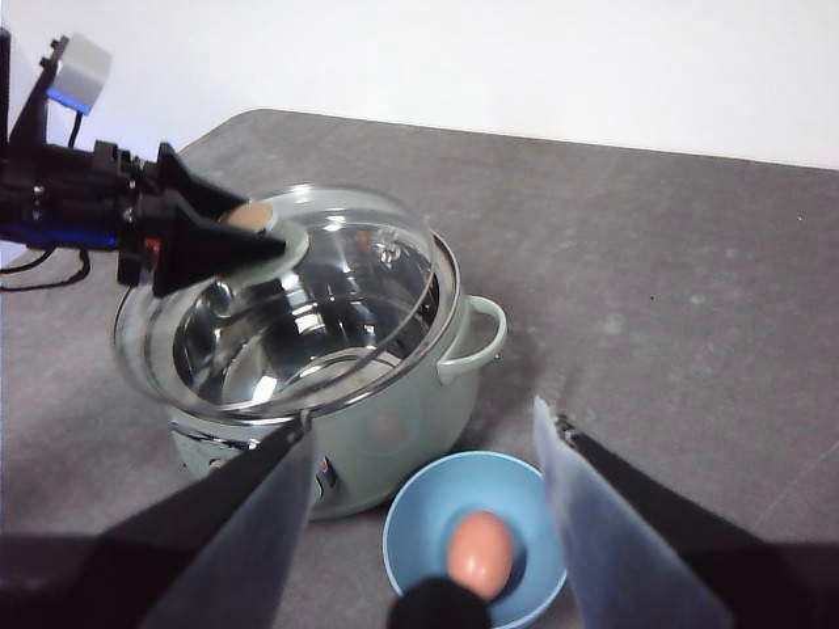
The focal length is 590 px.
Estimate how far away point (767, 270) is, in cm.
59.0
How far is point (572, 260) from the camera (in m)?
0.644
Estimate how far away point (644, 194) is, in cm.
71.3
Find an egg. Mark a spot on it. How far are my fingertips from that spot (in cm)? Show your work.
Where the fingertips would meet: at (429, 426), depth ≈ 13.4 cm
Egg: at (479, 552), depth ≈ 38.3 cm
Ahead = object depth − fingertip depth = 38.3 − 13.4 = 24.9 cm
Right of the fingertips ≈ 3.2 cm
Down from the fingertips ≈ 12.9 cm
Straight-line distance = √(ahead² + right² + down²) = √(24.9² + 3.2² + 12.9²) = 28.2 cm
